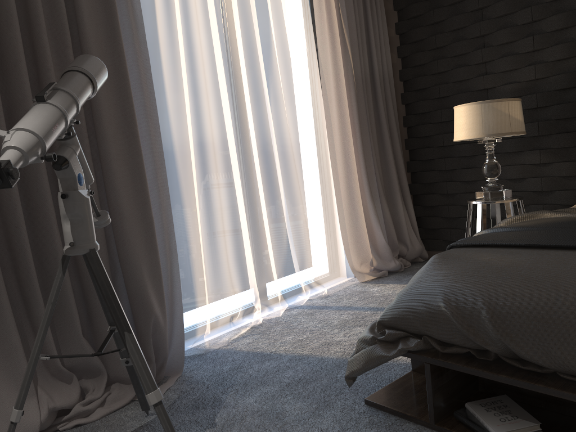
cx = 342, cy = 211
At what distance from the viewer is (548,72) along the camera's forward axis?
3439 mm

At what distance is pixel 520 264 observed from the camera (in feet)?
5.21

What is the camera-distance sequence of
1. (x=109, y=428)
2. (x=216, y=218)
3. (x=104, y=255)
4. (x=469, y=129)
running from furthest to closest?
(x=469, y=129) > (x=216, y=218) > (x=104, y=255) > (x=109, y=428)

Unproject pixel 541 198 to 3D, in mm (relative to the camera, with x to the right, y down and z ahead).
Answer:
(1455, -94, 3619)

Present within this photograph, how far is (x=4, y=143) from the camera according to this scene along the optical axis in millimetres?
1258

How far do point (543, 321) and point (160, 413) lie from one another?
1.17m

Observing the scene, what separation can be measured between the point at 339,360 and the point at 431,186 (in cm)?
226

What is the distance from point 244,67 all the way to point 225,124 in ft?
1.27

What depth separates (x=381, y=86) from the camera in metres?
4.26

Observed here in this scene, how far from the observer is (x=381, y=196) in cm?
406

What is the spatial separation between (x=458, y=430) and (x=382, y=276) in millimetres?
2333

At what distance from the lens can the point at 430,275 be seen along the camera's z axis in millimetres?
1785

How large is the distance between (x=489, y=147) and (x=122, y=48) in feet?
7.36

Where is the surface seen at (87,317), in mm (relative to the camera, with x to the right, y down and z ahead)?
(-1099, 459, 2133)

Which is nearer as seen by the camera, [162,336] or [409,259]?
[162,336]

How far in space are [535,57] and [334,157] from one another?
1601 mm

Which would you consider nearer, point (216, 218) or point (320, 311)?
point (216, 218)

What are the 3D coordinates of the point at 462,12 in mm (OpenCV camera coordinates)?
(937, -1543, 3848)

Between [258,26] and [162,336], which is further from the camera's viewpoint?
[258,26]

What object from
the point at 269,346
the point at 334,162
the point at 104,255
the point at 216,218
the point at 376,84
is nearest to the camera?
the point at 104,255

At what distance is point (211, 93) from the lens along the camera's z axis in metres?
2.83

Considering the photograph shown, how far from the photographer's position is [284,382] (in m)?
2.19

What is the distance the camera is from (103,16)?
225 centimetres
